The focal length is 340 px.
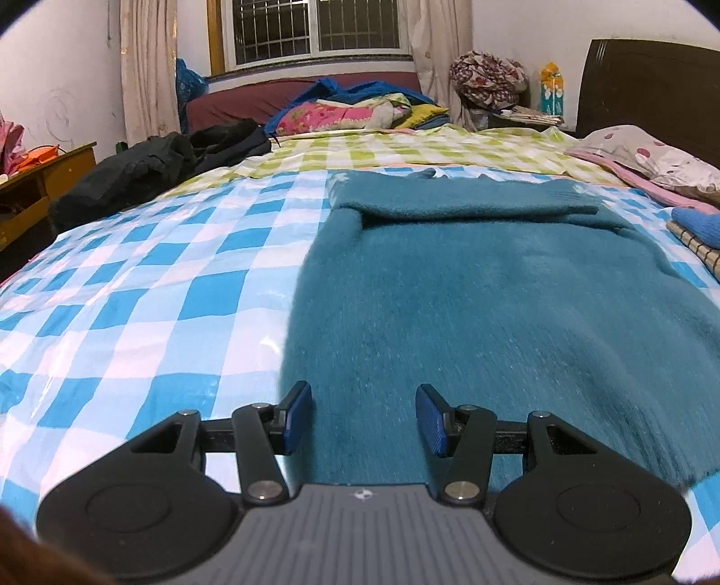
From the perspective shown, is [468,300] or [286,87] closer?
[468,300]

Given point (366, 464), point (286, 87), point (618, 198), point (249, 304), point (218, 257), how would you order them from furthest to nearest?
1. point (286, 87)
2. point (618, 198)
3. point (218, 257)
4. point (249, 304)
5. point (366, 464)

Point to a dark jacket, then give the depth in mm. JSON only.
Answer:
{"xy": [149, 167], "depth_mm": 601}

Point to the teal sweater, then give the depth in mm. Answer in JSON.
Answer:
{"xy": [473, 293], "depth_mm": 240}

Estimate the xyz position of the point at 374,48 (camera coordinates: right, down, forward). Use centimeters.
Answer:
(7.5, -183.3, 180.2)

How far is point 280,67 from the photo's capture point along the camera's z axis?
5.804ft

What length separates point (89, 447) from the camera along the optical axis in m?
0.145

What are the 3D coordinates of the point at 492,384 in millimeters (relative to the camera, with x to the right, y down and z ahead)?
(74, 41, 180)

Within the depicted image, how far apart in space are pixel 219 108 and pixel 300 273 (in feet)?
7.201

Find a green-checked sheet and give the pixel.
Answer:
(405, 149)

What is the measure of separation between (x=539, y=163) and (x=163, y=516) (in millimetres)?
949

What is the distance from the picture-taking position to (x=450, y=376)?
0.188 metres

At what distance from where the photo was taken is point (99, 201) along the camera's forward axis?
572 mm

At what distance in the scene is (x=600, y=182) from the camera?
2.231ft

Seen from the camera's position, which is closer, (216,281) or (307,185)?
(216,281)

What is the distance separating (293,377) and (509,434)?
0.124 m

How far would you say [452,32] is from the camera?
5.227ft

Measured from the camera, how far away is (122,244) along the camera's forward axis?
41.2 cm

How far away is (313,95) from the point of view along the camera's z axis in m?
1.676

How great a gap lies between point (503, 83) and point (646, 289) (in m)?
1.934
